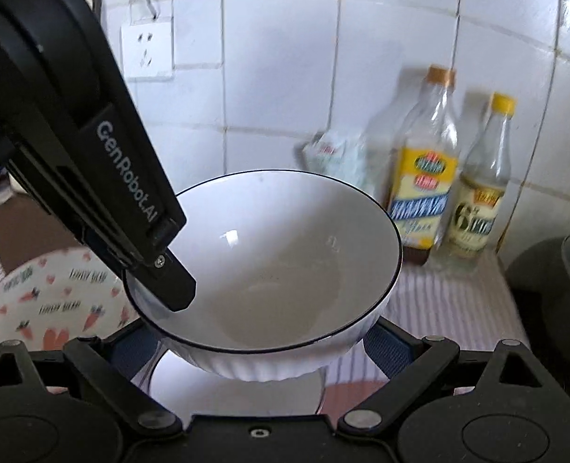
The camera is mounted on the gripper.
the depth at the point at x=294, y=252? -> 16.1 cm
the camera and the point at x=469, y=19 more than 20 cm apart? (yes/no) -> yes
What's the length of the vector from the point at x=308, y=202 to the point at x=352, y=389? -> 20.6 cm
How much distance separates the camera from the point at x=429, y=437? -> 4.8 cm
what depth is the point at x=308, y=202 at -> 16.5 cm
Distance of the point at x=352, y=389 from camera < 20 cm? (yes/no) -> no
